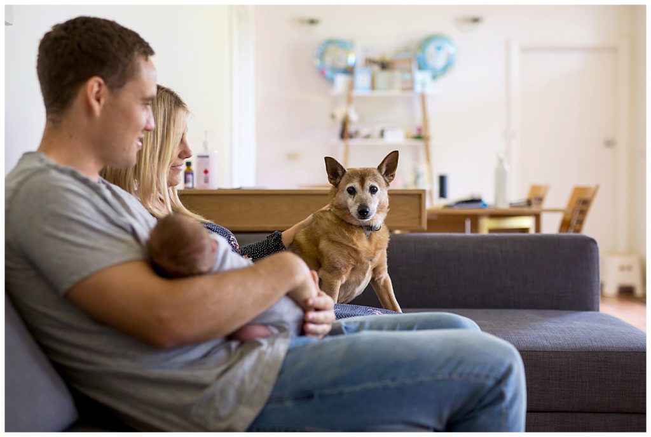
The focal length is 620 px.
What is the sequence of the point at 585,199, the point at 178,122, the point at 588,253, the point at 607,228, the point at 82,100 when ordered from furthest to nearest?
1. the point at 607,228
2. the point at 585,199
3. the point at 588,253
4. the point at 178,122
5. the point at 82,100

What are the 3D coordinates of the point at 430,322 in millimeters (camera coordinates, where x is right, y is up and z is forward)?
(210, -207, 1239)

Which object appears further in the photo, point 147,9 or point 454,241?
point 147,9

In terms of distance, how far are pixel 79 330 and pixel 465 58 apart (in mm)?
5825

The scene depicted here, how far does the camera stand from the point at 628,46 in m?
6.04

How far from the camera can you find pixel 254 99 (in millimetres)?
6230

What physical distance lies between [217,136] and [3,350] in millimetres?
3484

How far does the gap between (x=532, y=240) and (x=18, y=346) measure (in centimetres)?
181

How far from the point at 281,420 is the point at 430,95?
5.63 m

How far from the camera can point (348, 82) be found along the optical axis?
6.11 metres

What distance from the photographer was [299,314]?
1057 millimetres

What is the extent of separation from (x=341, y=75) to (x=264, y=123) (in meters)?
0.92

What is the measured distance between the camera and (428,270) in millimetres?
2244

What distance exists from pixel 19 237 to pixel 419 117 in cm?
563

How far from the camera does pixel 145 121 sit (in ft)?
3.40

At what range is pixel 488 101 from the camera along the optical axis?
6.22m

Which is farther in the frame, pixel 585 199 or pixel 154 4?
pixel 585 199

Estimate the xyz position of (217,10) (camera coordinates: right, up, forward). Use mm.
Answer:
(-767, 1481, 4426)

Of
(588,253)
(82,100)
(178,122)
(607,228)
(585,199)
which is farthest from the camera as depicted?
(607,228)

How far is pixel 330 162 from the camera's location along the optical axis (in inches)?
80.7

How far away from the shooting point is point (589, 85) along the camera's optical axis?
6113mm

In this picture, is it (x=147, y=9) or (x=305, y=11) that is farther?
(x=305, y=11)

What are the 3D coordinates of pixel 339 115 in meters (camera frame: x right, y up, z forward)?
(0.13, 1.01, 6.07)
